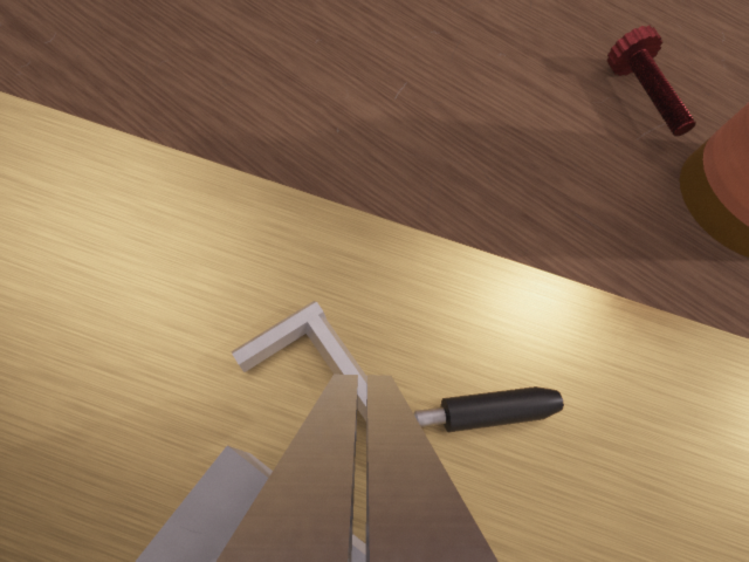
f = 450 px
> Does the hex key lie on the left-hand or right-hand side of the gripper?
left
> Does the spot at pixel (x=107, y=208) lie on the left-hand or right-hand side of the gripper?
left
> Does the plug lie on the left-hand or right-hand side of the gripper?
right
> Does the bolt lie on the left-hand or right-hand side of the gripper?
right
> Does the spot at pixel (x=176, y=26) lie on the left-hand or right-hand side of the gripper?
left
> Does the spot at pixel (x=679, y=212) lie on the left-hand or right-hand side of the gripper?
right
